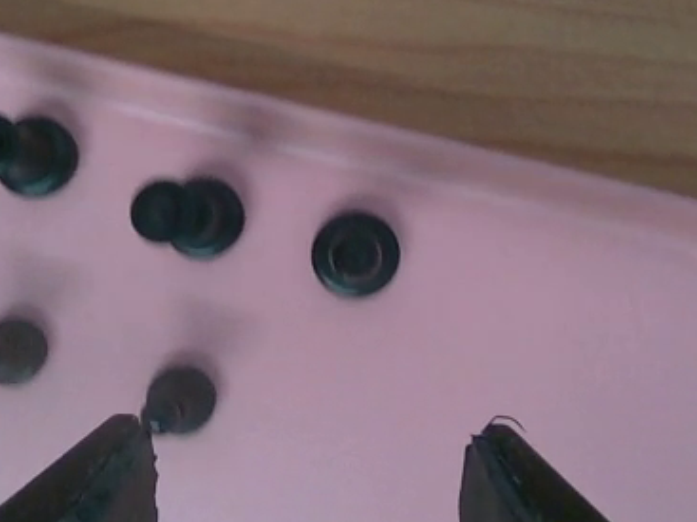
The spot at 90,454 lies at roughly 7.6 cm from the camera.
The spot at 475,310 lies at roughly 16.9 cm from the camera.
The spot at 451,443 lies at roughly 16.9 cm from the camera.
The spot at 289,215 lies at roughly 17.0 cm from the camera.
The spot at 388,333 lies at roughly 17.0 cm from the camera.
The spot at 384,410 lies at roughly 17.0 cm from the camera.
